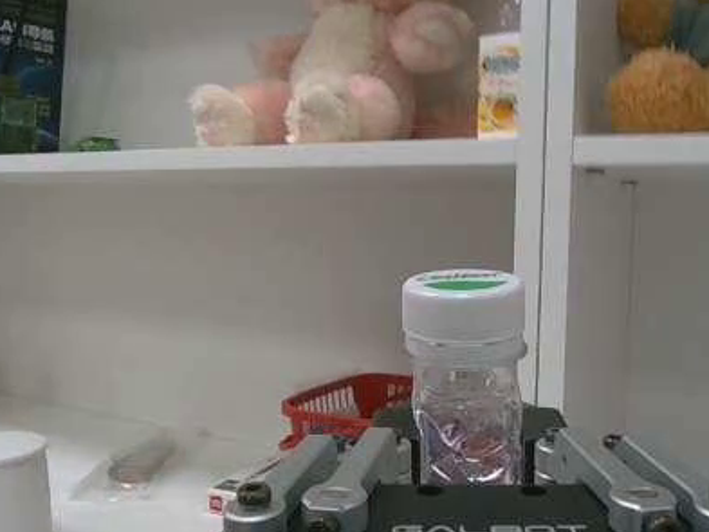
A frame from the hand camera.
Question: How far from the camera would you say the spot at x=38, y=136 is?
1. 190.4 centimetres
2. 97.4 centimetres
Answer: 2. 97.4 centimetres

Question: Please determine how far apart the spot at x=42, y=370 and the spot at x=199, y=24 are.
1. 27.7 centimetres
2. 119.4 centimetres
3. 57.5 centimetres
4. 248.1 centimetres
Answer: 3. 57.5 centimetres

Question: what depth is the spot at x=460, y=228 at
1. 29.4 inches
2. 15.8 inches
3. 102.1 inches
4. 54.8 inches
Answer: 1. 29.4 inches

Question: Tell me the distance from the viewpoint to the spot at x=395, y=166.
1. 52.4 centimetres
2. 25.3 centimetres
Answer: 1. 52.4 centimetres

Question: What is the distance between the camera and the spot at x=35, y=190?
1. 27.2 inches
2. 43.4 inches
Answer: 2. 43.4 inches

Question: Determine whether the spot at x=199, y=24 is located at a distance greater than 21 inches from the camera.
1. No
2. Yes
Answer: 2. Yes

